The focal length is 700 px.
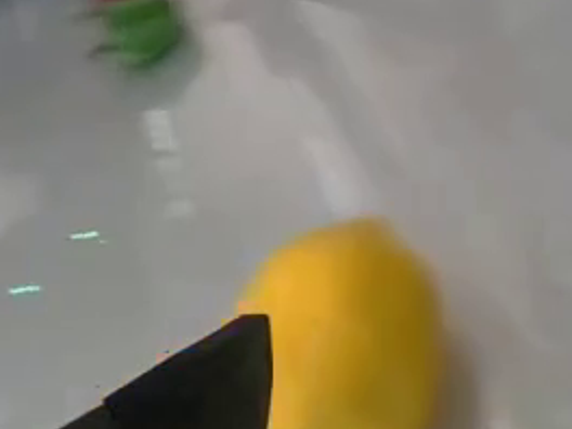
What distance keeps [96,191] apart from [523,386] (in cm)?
19.4

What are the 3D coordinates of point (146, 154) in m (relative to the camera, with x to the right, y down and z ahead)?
(-0.056, -0.025, 0.302)

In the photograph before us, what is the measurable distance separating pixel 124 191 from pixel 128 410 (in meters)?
0.227

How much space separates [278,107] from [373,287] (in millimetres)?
143

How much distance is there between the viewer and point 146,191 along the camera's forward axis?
28.8 cm

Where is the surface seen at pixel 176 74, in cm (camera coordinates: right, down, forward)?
(-4.8, -6.3, 32.8)

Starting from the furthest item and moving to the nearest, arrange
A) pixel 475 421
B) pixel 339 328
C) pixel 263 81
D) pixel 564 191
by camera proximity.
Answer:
pixel 263 81 > pixel 564 191 > pixel 475 421 > pixel 339 328

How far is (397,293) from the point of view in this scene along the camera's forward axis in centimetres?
15.8

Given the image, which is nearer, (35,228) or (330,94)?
(330,94)

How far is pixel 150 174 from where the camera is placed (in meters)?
0.292

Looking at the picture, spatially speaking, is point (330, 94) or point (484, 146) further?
point (330, 94)

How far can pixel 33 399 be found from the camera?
0.248 metres

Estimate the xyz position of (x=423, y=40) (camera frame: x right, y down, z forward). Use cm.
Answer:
(5.5, -6.9, 27.3)

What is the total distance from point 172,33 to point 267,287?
19.8 cm

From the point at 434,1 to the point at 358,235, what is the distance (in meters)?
0.155

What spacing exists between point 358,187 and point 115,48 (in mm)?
152

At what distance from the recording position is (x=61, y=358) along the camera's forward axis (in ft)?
0.830

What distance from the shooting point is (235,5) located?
13.54 inches

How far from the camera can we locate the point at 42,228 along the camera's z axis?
0.302 meters

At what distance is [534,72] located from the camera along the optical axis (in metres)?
0.239

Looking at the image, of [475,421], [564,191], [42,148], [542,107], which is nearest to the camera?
[475,421]

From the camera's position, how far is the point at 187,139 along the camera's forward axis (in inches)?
11.67

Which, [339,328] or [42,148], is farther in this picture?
[42,148]
